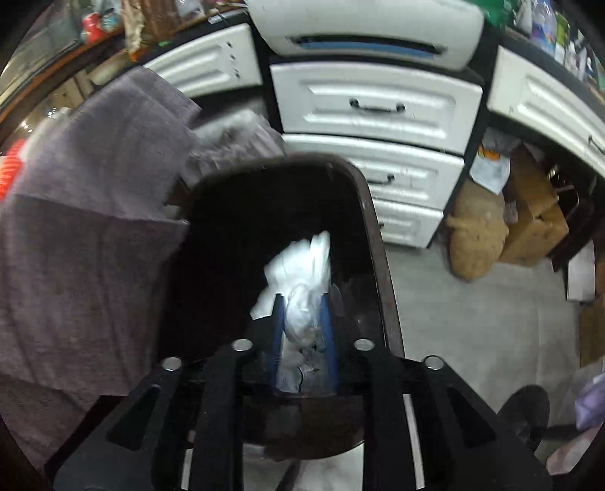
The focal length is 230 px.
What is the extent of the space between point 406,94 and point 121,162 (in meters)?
0.463

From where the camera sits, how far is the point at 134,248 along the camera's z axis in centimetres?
15.5

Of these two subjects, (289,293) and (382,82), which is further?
(382,82)

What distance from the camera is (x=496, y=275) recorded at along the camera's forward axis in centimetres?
65.5

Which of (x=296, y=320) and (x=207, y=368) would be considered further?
(x=296, y=320)

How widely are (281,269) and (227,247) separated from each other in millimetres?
226

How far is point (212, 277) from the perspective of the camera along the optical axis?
0.296 m

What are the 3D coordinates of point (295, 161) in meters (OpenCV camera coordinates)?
(-0.009, -0.099, 0.265)

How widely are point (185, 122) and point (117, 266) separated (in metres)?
0.172

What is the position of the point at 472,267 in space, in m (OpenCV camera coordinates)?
(0.540, 0.074, 0.598)

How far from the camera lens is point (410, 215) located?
0.595 meters

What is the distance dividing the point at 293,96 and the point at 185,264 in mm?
402

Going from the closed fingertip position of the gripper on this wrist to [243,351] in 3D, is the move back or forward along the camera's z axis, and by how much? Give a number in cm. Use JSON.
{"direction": "back", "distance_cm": 5.6}

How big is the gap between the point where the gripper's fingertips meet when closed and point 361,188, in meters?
0.143

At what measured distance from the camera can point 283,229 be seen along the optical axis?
353 mm

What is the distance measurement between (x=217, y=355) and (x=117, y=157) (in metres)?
0.171

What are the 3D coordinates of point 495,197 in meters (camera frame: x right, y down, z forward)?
(0.633, -0.155, 0.559)

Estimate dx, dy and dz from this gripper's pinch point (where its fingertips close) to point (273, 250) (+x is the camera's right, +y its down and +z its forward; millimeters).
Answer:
(-51, -26, 264)

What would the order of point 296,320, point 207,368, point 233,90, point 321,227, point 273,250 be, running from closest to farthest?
point 207,368
point 296,320
point 321,227
point 273,250
point 233,90

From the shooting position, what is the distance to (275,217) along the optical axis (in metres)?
0.334

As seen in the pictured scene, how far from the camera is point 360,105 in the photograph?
40.1 cm

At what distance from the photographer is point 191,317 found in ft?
0.763

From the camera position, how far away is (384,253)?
18.0cm

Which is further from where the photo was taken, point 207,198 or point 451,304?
point 451,304

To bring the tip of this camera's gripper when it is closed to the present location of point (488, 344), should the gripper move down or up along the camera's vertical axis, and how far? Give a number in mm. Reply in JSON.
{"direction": "down", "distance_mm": 296}

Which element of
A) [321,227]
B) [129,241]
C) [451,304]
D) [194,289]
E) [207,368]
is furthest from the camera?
[451,304]

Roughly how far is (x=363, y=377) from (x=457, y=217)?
0.703 metres
